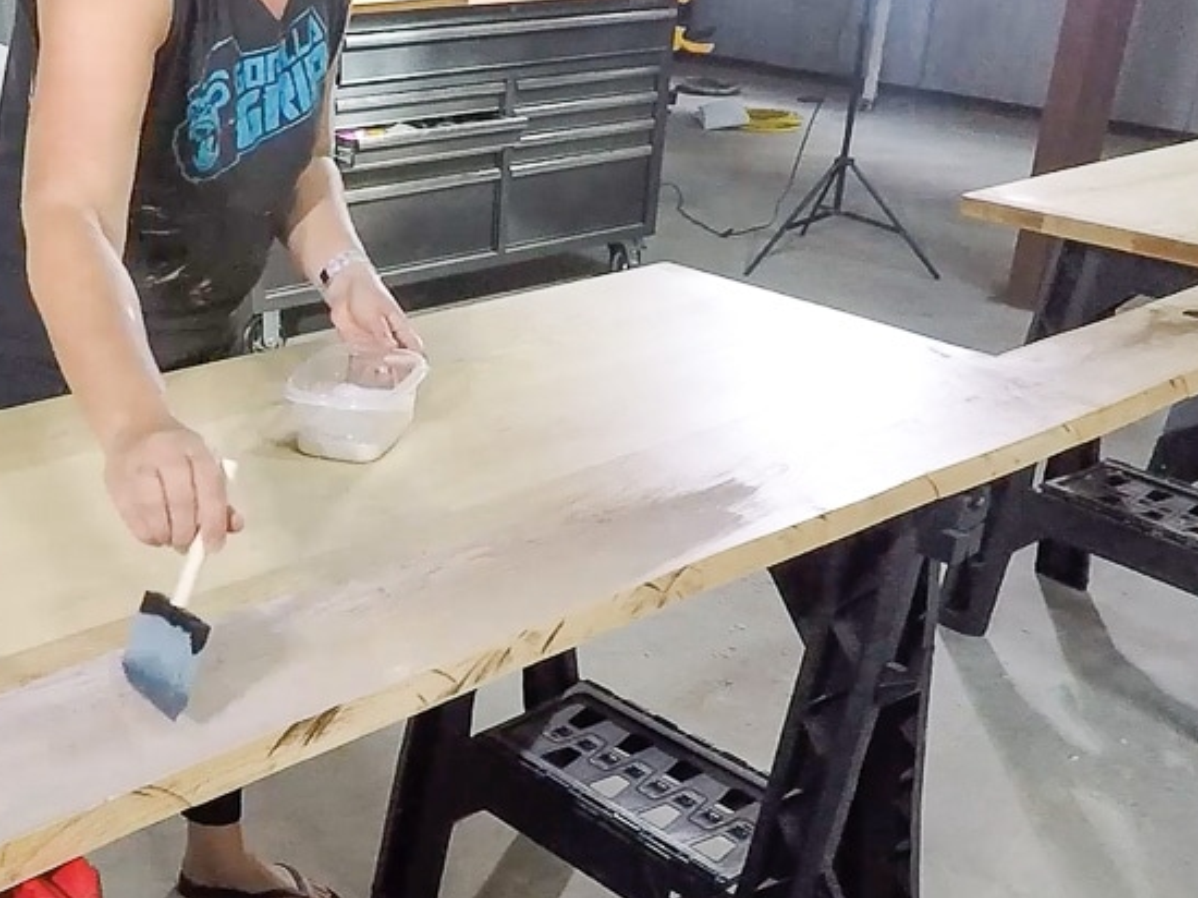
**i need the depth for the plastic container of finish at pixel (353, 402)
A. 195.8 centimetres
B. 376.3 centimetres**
A

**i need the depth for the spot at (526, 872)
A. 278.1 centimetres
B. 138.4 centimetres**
A

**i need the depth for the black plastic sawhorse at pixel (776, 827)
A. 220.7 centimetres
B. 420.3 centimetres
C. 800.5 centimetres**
A

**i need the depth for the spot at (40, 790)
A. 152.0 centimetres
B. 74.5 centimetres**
A

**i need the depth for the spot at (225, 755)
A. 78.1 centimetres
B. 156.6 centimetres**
B

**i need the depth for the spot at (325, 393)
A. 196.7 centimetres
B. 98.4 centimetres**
A

